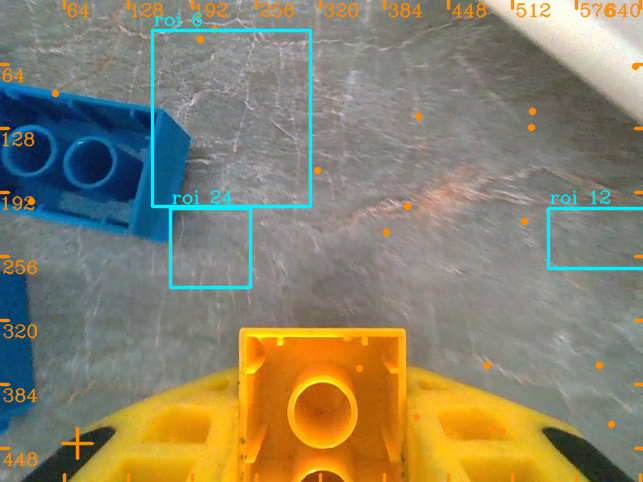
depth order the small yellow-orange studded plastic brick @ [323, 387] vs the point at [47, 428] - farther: the point at [47, 428]
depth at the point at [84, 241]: 11.6 centimetres
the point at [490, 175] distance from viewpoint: 11.5 centimetres
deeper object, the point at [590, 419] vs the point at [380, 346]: the point at [590, 419]
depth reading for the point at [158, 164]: 9.7 centimetres
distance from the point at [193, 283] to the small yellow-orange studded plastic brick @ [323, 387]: 5.3 centimetres
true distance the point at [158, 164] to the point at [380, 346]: 6.8 centimetres
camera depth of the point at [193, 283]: 11.3 centimetres
